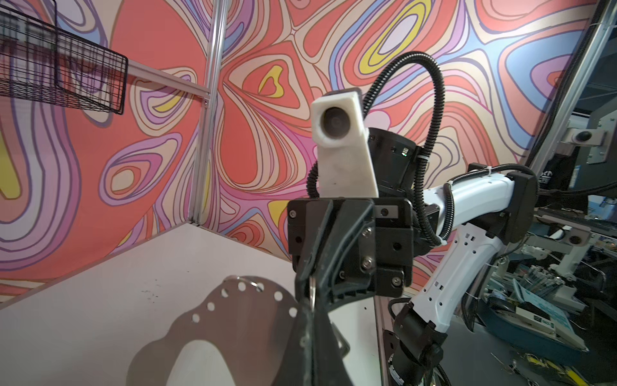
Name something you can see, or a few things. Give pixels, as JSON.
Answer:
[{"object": "keyring", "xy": [312, 293]}]

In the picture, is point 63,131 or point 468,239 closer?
point 468,239

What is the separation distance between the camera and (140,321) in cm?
43.1

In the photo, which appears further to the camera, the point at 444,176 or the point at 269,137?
the point at 269,137

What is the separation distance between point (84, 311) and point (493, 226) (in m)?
0.78

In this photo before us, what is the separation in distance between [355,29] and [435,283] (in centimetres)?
66.2

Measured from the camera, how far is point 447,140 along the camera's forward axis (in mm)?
646

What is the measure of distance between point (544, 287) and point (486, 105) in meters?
0.61

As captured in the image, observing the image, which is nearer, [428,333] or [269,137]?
[428,333]

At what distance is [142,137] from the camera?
0.60 meters

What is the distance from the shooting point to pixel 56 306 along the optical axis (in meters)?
0.42

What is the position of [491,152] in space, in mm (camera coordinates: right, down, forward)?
(531, -102, 631)

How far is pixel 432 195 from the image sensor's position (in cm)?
32.0

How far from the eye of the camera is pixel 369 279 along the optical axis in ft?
0.49

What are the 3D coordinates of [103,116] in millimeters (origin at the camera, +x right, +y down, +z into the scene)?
(-484, -159, 503)

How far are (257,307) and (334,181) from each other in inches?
4.32

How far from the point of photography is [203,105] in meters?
0.78

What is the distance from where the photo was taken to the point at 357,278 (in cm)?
15.0
